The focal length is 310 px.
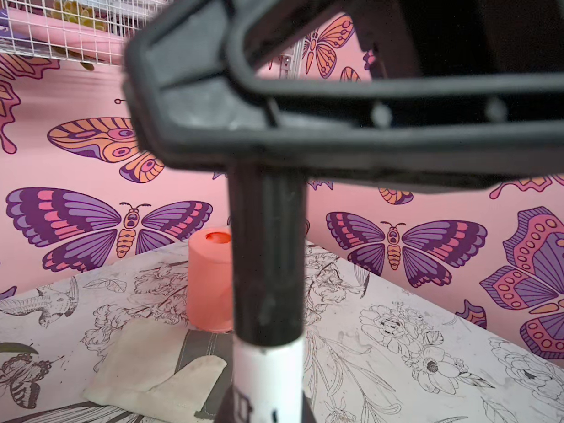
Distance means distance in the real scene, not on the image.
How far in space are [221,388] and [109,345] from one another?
16.3cm

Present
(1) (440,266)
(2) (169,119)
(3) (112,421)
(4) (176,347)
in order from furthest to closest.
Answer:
(1) (440,266) > (4) (176,347) > (3) (112,421) > (2) (169,119)

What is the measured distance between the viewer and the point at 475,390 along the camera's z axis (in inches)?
16.99

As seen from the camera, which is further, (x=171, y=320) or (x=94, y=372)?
(x=171, y=320)

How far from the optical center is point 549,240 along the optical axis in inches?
20.66

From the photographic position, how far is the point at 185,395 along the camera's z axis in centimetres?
33.4

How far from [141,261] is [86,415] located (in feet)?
0.98

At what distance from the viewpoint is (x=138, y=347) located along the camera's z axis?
15.03 inches

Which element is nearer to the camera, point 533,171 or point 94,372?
point 533,171

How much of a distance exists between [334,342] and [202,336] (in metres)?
0.20

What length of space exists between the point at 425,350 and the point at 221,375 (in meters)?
0.32

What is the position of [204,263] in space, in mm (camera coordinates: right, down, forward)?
(-108, 67, 410)

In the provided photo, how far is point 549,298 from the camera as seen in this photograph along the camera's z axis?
0.54 m

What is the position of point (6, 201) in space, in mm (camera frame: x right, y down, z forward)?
(-389, -13, 411)

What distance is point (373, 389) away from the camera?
40.0cm

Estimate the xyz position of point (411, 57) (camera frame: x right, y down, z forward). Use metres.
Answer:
(0.029, -0.032, 0.073)

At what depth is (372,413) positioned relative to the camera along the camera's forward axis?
371 millimetres

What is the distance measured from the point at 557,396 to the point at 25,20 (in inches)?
29.62

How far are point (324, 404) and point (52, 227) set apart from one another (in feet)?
1.54

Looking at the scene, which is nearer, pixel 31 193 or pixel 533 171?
pixel 533 171

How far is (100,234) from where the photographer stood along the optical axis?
1.733 feet

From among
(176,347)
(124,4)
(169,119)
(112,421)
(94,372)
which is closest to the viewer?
(169,119)

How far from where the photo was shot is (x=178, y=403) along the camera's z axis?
0.33 metres
